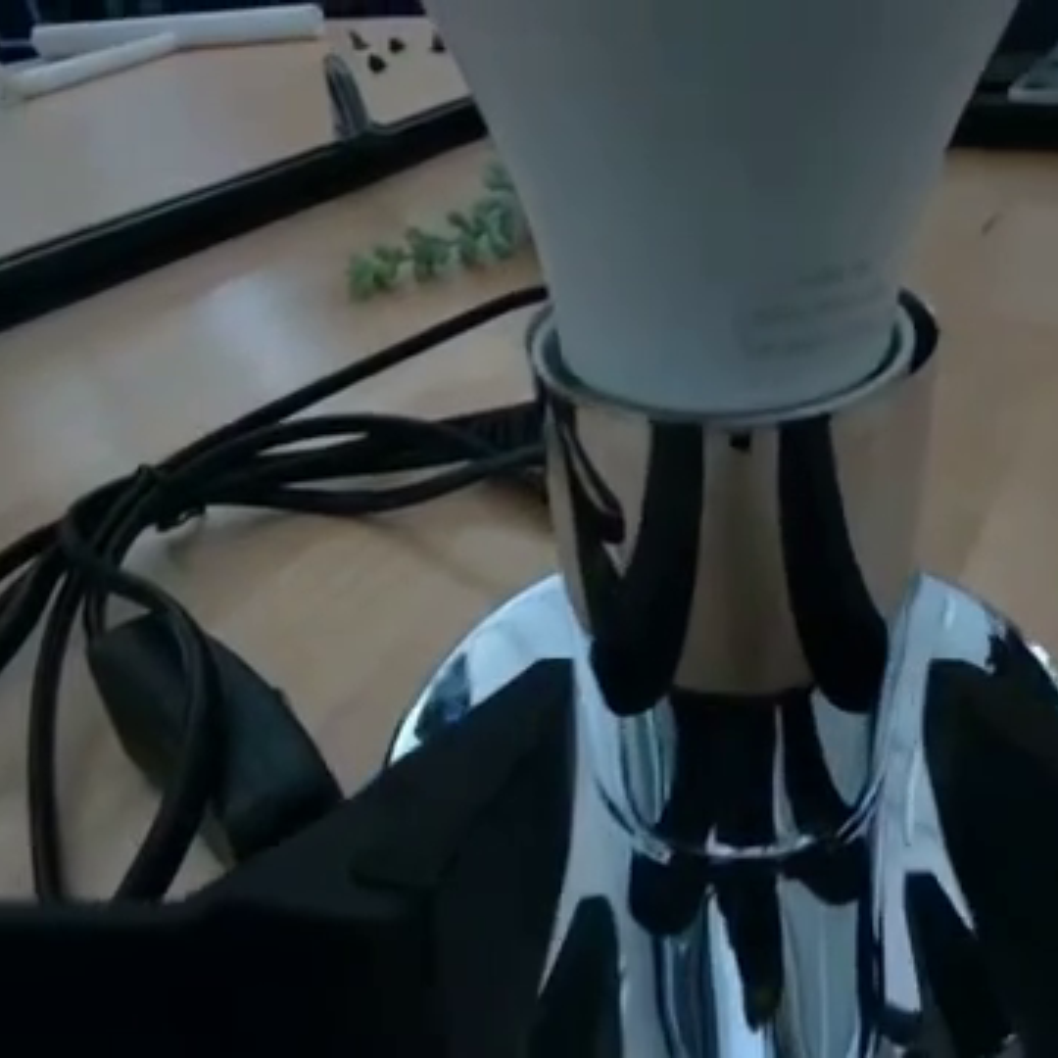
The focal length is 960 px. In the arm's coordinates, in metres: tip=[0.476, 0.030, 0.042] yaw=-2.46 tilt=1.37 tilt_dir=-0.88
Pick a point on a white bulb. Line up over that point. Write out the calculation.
White bulb: at (724, 127)
Where the gripper would land: (745, 941)
Error right in the image ≈ -0.004 m
Error up in the image ≈ -0.015 m (as if seen from straight overhead; perspective puts the point's pixel above the landing spot)
Image right, in the arm's axes = (cos(yaw), sin(yaw)) = (cos(-2.46), sin(-2.46)) = (-0.777, -0.630)
Image up, in the arm's axes = (-sin(yaw), cos(yaw)) = (0.630, -0.777)
Move = error right × image right + error up × image up = -0.004 × (-0.777, -0.630) + (-0.015) × (0.630, -0.777) = (-0.006, 0.014) m
Goal = tip + move = (0.476, 0.030) + (-0.006, 0.014) = (0.470, 0.044) m
Length of the move = √((-0.006)² + 0.014²) = 0.015 m
Lined up to begin with (within 0.02 m)? 0.015 < 0.02, so yes
